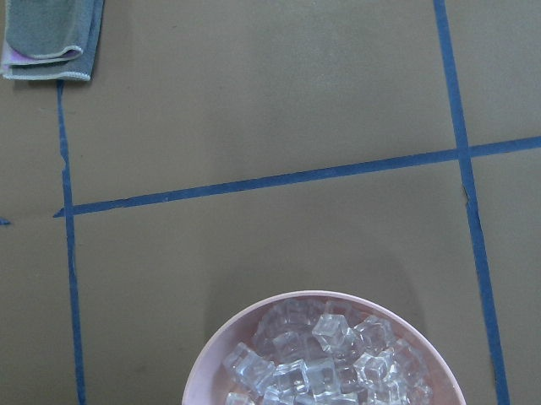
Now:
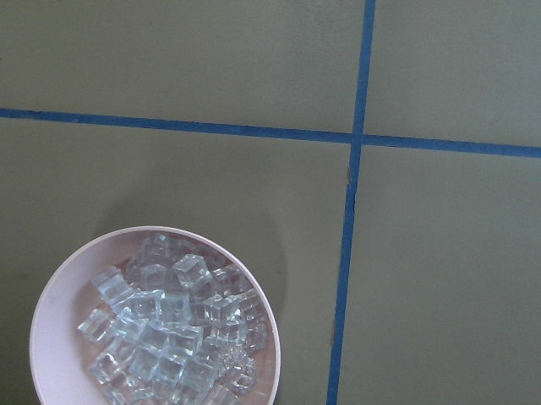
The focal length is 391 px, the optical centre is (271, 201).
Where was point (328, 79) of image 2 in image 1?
[416, 99]
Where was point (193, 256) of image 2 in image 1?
[329, 316]
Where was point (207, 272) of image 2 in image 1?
[348, 331]
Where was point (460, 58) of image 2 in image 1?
out of view
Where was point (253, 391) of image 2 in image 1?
out of view
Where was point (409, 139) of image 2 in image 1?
[522, 140]
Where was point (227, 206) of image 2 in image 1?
[339, 253]
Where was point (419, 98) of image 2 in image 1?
[521, 95]
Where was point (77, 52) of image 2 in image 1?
[154, 133]
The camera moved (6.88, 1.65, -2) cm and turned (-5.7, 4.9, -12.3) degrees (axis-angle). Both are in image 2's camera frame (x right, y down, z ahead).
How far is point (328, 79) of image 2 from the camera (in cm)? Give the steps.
In image 1: (416, 99)
Lens distortion: small
Without the rotation = (416, 99) rotated by (5.7, -4.9, 12.3) degrees = (405, 90)
Disparity in x = 405 - 328 = 77 px
Pixels from centre = 405 - 271 = 134 px
Depth = (focal length * move right - pixels from centre * move ahead) / disparity = (391 * 6.88 - 134 * (-2)) / 77 = (2690.08 - (-268)) / 77 = 2958.08 / 77 = 38.4 cm
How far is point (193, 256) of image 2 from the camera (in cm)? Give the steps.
In image 1: (329, 316)
Lens distortion: small
Without the rotation = (329, 316) rotated by (5.7, -4.9, 12.3) degrees = (274, 280)
Disparity in x = 274 - 193 = 81 px
Pixels from centre = 274 - 271 = 3 px
Depth = (focal length * move right - pixels from centre * move ahead) / disparity = (391 * 6.88 - 3 * (-2)) / 81 = (2690.08 - (-6)) / 81 = 2696.08 / 81 = 33.3 cm
